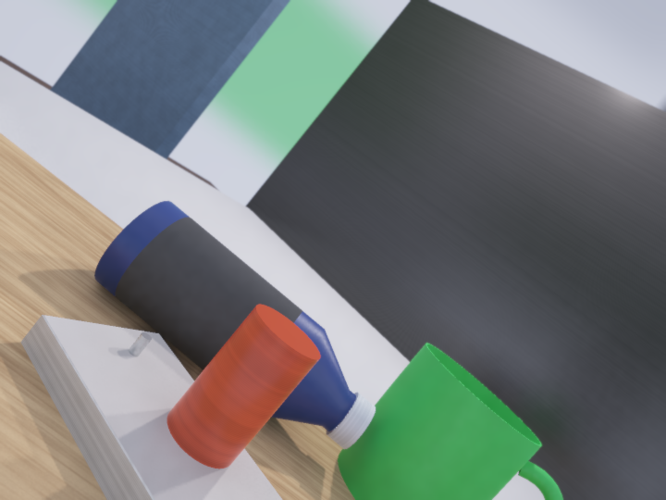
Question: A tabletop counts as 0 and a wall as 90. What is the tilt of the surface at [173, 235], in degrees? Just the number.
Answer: 43

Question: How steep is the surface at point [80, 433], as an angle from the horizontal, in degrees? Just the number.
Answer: 90

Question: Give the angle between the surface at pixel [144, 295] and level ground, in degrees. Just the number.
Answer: 70

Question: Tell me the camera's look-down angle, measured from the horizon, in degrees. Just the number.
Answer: 4

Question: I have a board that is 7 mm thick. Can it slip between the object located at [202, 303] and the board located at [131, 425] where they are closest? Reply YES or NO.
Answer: YES.

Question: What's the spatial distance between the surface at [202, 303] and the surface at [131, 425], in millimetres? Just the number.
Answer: 93

